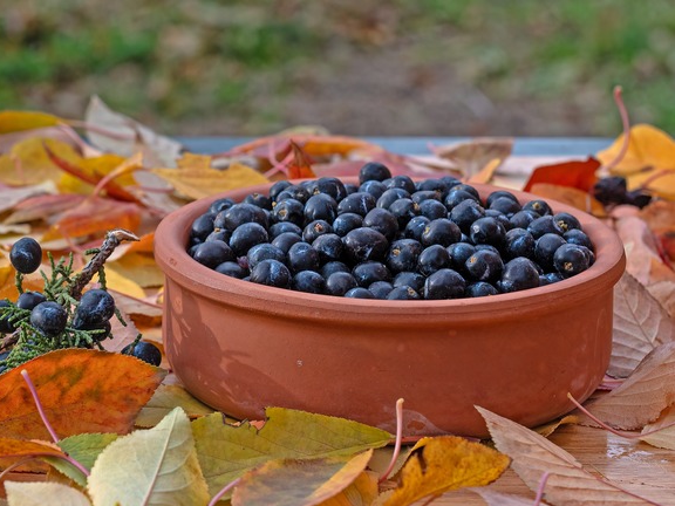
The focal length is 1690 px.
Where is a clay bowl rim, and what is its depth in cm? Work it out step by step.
Position in the image: (383, 308)
Edges: (162, 269), (612, 284)
Apparent span = sqrt((612 - 162)^2 + (284 - 269)^2) = 450 px
Physical span: about 13.1 cm
Distance = focal length * physical span / apparent span = 1690 * 13.1 / 450 = 49.2 cm
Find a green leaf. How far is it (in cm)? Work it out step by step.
Position in the image: (277, 440)
Edges: (197, 450), (389, 433)
Apparent span = sqrt((389 - 197)^2 + (450 - 433)^2) = 193 px
Physical span: about 5.5 cm
Distance = focal length * physical span / apparent span = 1690 * 5.5 / 193 = 48.2 cm
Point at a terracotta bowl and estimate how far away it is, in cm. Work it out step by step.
Position in the image: (387, 341)
Edges: (165, 334), (608, 351)
Apparent span = sqrt((608 - 165)^2 + (351 - 334)^2) = 443 px
Physical span: about 12.9 cm
Distance = focal length * physical span / apparent span = 1690 * 12.9 / 443 = 49.2 cm
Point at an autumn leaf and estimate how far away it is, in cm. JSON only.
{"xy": [61, 398], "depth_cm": 49.6}
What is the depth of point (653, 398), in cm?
51.6
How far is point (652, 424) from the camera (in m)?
0.511
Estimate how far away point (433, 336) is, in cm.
48.3
